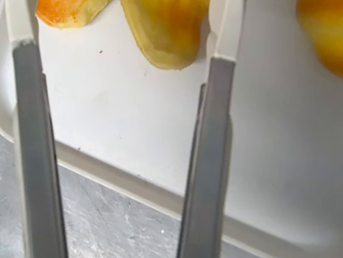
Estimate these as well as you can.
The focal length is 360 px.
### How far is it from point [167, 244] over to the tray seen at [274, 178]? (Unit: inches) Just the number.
2.5

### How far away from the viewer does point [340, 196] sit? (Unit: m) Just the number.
0.179

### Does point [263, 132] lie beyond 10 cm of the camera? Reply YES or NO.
YES.

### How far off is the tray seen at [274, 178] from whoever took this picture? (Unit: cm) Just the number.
18.4

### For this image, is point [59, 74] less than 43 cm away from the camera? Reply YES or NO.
YES.

